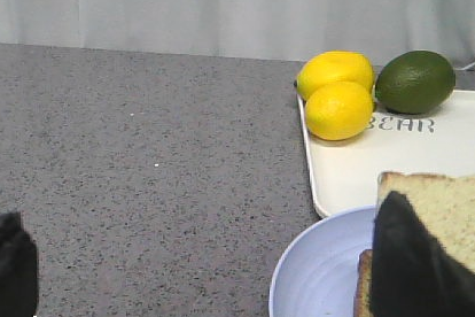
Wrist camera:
What is the depth value of the lime @ (417, 80) (centimeters)? Reply in plain English. -> Roughly 58.8 cm from the viewpoint.
How wide is the lime @ (417, 80), for grasping purposes (centimeters)? Reply in plain English. -> Somewhere near 7.9 cm.
